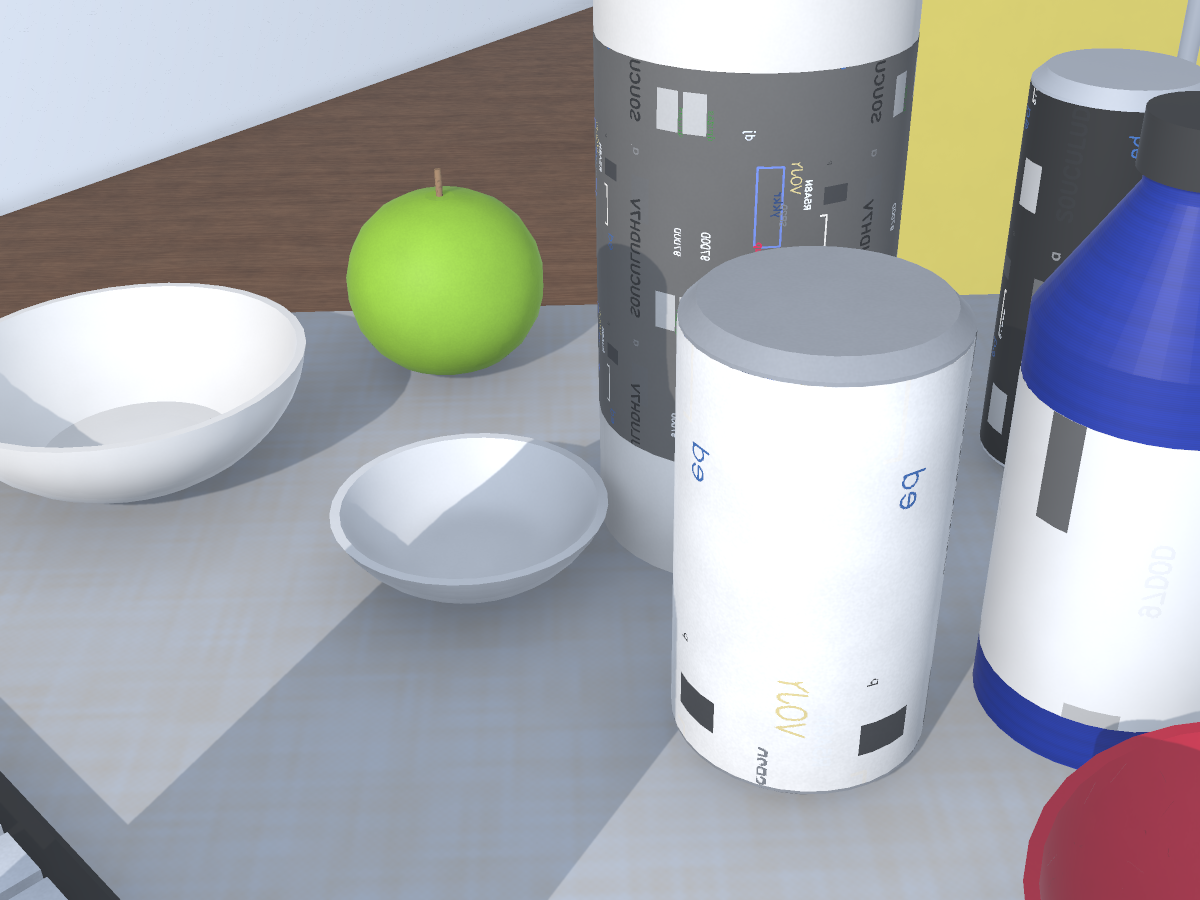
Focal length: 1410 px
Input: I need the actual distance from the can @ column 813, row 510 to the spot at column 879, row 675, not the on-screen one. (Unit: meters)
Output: It comes to 0.052m.
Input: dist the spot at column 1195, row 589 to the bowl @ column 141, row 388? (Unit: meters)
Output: Estimated: 0.370m.
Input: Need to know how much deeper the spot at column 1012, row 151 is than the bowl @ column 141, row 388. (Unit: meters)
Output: Roughly 1.603m.
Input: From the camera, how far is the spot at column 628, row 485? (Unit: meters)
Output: It's roughly 0.428m from the lens.
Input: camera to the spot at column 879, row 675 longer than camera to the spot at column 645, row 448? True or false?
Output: false
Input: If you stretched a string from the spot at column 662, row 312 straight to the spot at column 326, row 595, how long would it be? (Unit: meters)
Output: That's roughly 0.134m.
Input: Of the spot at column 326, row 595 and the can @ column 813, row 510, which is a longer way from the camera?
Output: the spot at column 326, row 595
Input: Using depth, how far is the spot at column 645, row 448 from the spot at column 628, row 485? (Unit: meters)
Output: Looks like 0.018m.
